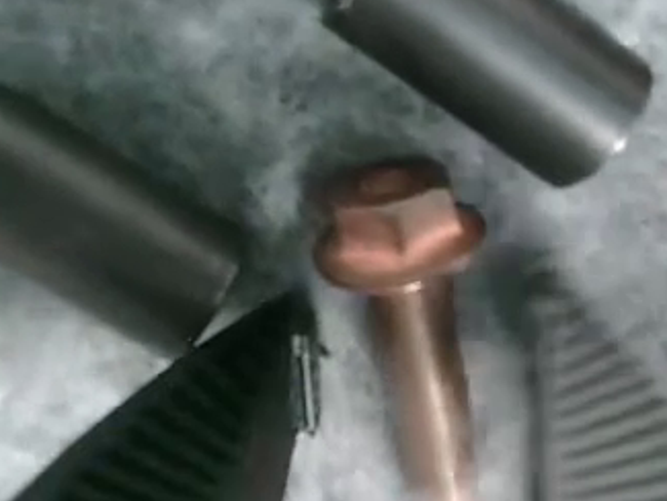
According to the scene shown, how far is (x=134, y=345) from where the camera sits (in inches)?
4.62

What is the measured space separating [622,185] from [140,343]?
6.1cm

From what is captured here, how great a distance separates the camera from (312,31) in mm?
107

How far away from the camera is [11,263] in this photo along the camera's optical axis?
0.11 m

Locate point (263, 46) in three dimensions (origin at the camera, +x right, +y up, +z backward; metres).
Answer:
(-0.008, 0.024, -0.107)

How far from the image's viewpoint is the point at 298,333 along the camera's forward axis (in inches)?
4.57

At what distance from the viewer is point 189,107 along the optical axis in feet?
0.36

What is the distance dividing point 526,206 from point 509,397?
2.6 cm

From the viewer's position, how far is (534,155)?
104 millimetres

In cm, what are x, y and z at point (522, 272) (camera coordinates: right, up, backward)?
(2.4, -0.3, -11.6)

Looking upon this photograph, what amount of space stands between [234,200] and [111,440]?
0.03m

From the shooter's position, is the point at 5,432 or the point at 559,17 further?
the point at 5,432

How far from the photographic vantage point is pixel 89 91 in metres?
0.11

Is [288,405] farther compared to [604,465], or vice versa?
[288,405]

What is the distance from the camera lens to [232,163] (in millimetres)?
110

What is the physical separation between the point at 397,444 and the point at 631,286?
0.120 feet

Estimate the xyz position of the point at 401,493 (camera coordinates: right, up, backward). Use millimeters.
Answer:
(9, -32, -125)

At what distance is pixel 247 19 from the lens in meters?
0.11

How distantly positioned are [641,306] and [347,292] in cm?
3.7
